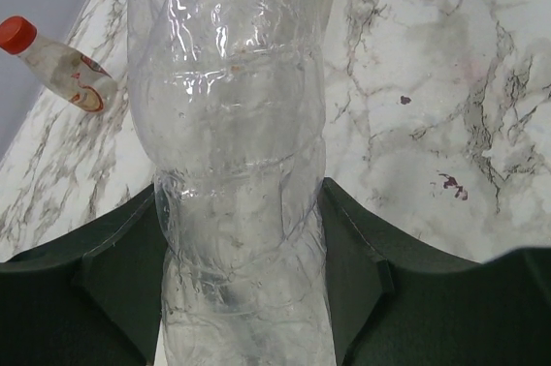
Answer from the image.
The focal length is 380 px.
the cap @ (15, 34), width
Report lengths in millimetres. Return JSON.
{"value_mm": 40}

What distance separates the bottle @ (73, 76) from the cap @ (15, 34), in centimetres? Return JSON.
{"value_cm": 8.5}

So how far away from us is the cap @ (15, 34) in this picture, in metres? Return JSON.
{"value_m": 0.395}

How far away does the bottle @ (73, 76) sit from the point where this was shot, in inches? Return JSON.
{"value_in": 18.5}

